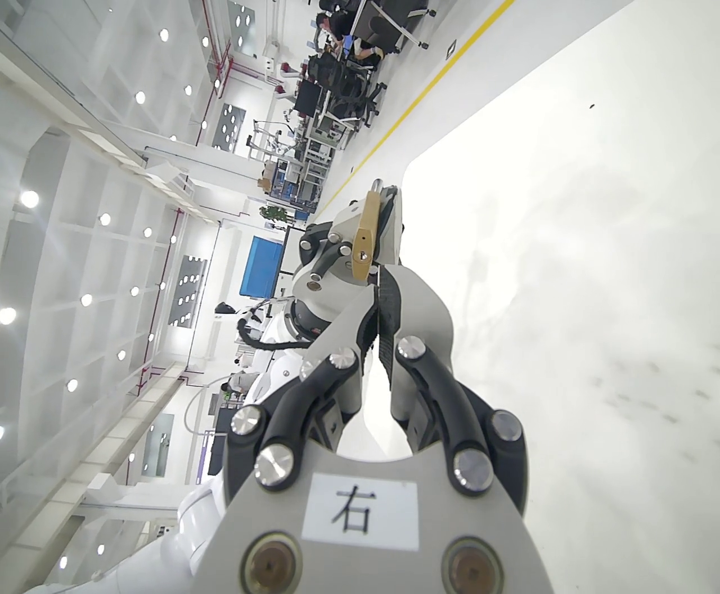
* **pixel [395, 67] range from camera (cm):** 328.5
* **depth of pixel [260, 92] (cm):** 569.6
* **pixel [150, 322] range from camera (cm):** 531.5
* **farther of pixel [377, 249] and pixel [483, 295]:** pixel [483, 295]
